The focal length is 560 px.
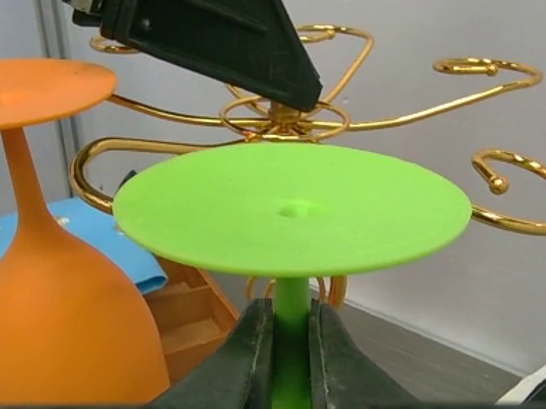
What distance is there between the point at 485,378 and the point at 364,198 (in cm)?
50.0

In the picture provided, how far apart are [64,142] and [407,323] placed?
2.000ft

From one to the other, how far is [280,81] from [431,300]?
45.9 cm

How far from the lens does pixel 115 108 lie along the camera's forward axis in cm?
84.8

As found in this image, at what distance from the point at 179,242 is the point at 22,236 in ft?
0.457

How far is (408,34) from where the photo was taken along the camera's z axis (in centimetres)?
54.5

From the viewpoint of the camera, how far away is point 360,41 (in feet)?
1.894

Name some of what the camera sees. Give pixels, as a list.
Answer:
- upside-down lime-green wine glass [293, 206]

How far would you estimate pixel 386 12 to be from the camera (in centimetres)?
55.1

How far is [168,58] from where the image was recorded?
22.1 centimetres

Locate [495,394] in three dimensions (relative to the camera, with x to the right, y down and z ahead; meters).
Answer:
(0.219, 0.186, 0.525)

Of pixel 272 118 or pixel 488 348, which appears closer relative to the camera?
pixel 272 118

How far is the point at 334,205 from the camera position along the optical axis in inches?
4.73

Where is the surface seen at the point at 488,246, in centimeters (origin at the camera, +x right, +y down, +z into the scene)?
(22.1, 4.3, 56.2)

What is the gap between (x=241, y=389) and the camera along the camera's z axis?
8.4 centimetres

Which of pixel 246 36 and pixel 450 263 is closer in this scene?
pixel 246 36

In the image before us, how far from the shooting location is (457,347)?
1.963 ft

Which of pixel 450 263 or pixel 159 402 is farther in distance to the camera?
pixel 450 263
